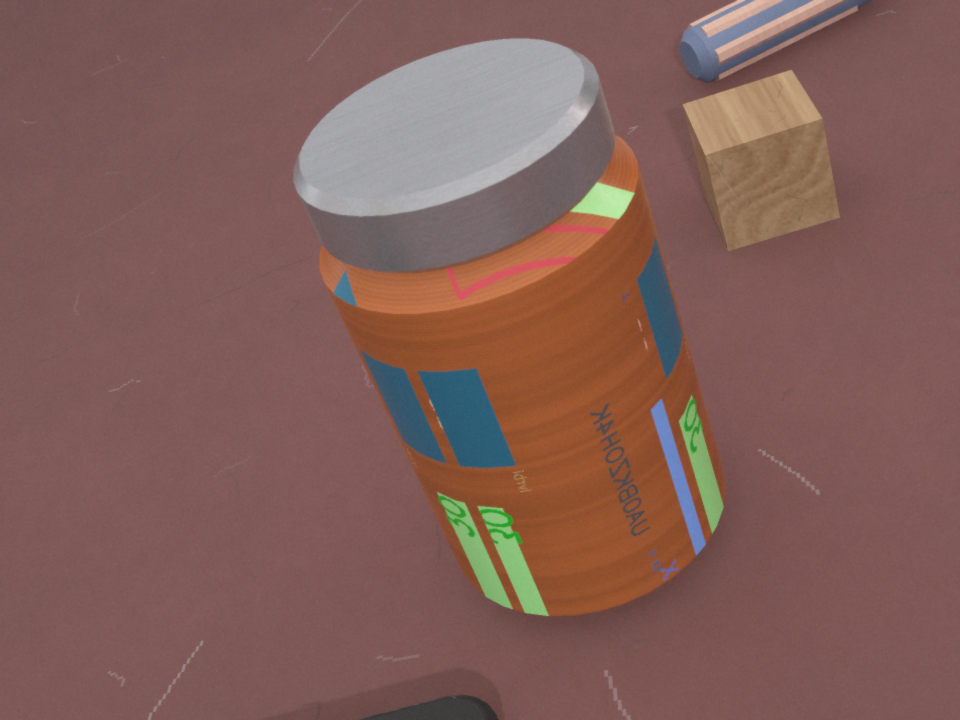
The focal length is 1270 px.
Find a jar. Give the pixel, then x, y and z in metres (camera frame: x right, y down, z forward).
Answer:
(518, 321), at (0.006, -0.006, 0.209)

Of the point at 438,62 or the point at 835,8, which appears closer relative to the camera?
the point at 438,62

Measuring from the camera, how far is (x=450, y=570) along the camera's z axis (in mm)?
281

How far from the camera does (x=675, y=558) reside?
0.820 feet

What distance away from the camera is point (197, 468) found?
341 mm

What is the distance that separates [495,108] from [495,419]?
0.053m

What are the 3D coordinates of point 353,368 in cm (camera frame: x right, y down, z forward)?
(-3.5, 0.2, 35.4)

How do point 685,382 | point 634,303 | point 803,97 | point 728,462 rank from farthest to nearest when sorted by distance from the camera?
point 803,97 > point 728,462 > point 685,382 > point 634,303

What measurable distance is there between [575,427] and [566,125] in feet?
0.176

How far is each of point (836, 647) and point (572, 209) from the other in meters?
0.096

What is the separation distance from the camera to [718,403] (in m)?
0.296

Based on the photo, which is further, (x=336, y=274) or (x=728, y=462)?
(x=728, y=462)

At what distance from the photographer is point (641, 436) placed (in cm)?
23.2

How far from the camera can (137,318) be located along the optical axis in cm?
41.6

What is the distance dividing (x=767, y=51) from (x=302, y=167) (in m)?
0.240

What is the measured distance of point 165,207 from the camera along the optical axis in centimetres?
47.7

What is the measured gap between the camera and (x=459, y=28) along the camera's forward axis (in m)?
0.522

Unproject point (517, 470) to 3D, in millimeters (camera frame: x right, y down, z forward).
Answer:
(7, 20, 228)
